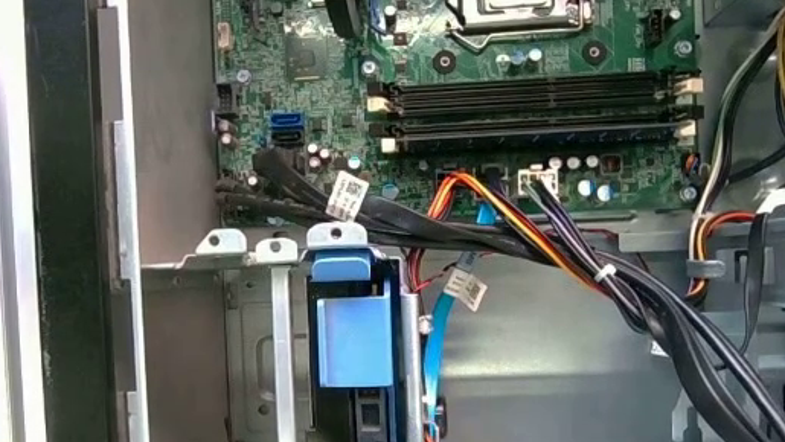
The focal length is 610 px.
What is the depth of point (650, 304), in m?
0.250
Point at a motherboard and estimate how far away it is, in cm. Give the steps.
Position in the image: (404, 49)
Edges: (217, 63), (695, 63)
Size in the image = 695 - 217 = 478 px
Actual size ≈ 24.5 cm
Distance from the camera = focal length × actual size / size in the image = 610 × 24.5 / 478 = 31.3 cm
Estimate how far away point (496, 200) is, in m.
0.266
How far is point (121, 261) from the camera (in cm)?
16.9
